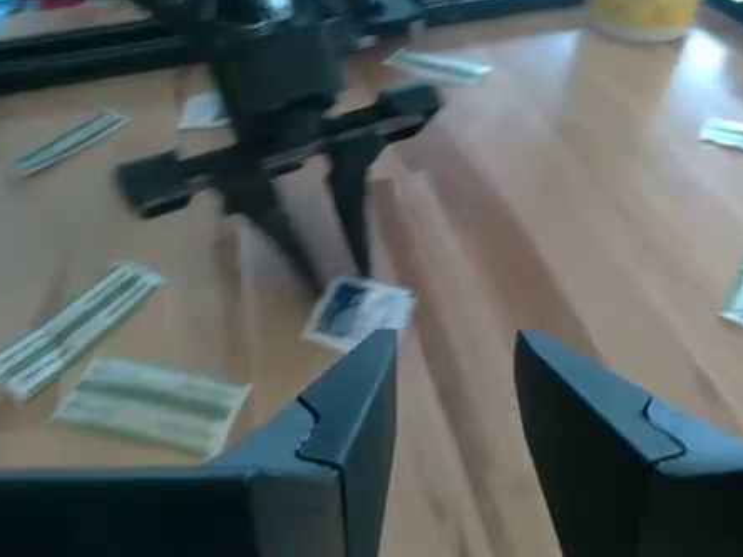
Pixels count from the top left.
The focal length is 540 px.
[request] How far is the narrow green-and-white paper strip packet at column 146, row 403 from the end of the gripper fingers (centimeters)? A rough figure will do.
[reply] 22 centimeters
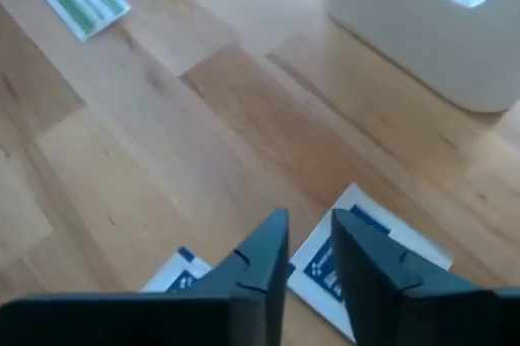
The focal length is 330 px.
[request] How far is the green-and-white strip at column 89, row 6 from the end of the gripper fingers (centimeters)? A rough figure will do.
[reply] 20 centimeters
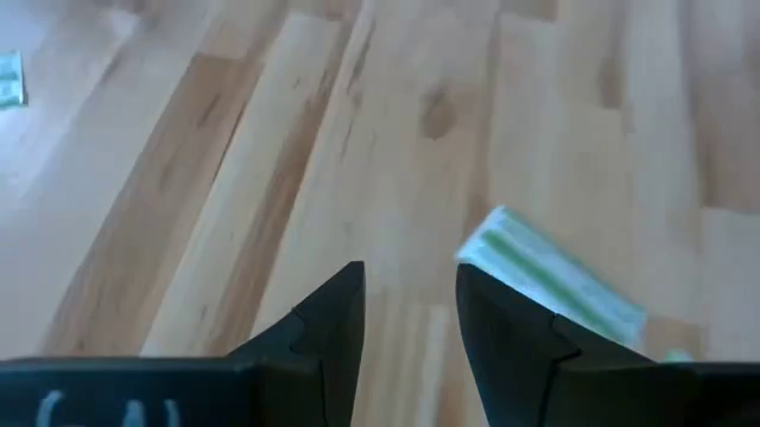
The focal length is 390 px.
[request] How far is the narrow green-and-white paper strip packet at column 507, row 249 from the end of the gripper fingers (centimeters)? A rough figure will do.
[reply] 10 centimeters
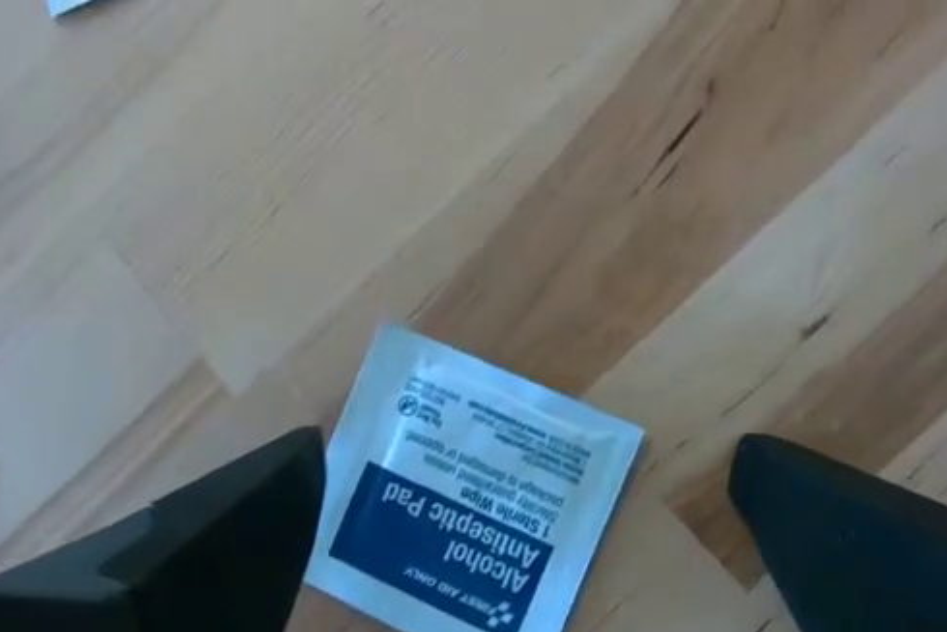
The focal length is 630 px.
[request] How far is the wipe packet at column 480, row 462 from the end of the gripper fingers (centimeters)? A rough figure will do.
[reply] 1 centimeter
